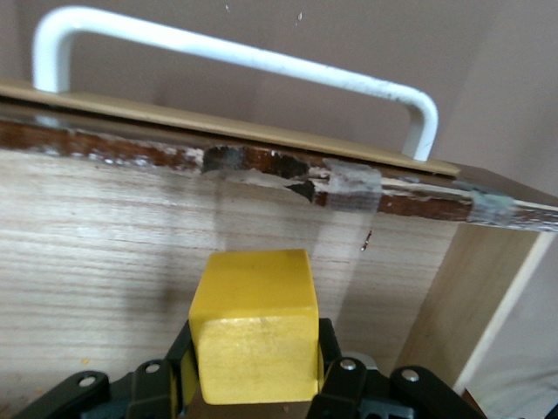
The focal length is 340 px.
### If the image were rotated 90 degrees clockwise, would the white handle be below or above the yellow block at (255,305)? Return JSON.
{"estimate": "above"}

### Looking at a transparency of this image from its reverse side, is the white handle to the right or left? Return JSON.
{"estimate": "right"}

